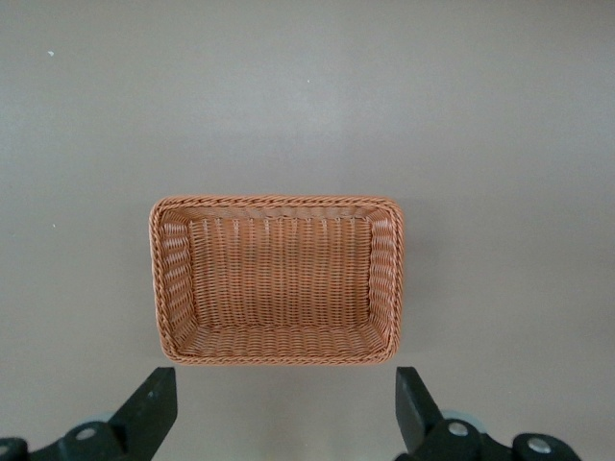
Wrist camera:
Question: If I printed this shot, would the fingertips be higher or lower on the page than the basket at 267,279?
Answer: lower

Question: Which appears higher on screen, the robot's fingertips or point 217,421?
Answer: the robot's fingertips

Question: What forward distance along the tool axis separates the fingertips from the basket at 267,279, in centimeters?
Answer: 40.3cm

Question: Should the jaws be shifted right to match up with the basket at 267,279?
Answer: nope

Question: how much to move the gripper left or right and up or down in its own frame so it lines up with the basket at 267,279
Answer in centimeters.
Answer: left: 5.6cm, down: 4.1cm

